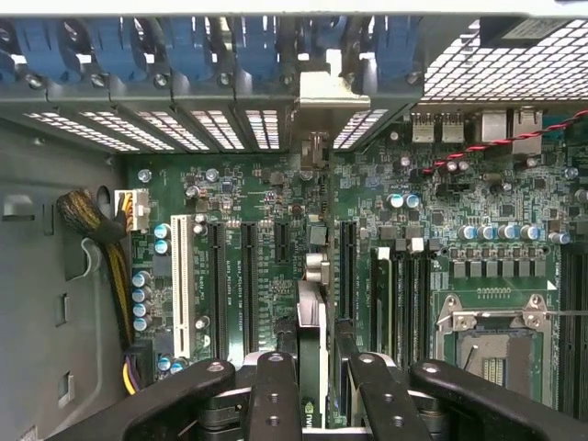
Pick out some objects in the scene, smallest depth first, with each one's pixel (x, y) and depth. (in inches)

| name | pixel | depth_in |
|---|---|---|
| blue plastic clip | [46, 45] | 4.0 |
| blue plastic clip | [116, 42] | 4.0 |
| blue plastic clip | [395, 39] | 4.1 |
| blue plastic clip | [188, 52] | 4.1 |
| blue plastic clip | [256, 51] | 4.2 |
| blue plastic clip | [330, 30] | 4.3 |
| black yellow cable bundle | [78, 209] | 6.2 |
| white PCI slot | [183, 287] | 8.5 |
| blue silver capacitor | [163, 246] | 8.6 |
| blue silver capacitor | [162, 231] | 8.7 |
| black PCI express slot | [248, 230] | 8.7 |
| blue silver capacitor | [140, 295] | 8.7 |
| black PCI express slot | [282, 243] | 8.7 |
| blue silver capacitor | [141, 278] | 8.7 |
| black PCI express slot | [216, 234] | 8.7 |
| blue silver capacitor | [164, 361] | 8.8 |
| blue silver capacitor | [412, 200] | 8.8 |
| black PCI express slot | [348, 230] | 8.8 |
| black PCI express slot | [573, 333] | 9.2 |

